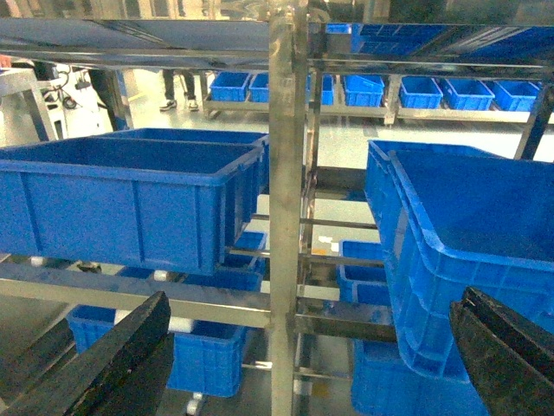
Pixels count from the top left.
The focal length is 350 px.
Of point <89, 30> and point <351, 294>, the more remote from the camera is point <351, 294>.
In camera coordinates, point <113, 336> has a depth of 8.0 centimeters.
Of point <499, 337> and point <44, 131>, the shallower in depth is point <499, 337>.
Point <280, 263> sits 47.0 centimeters from the camera.
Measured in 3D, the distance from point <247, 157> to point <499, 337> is 64.5 centimeters.
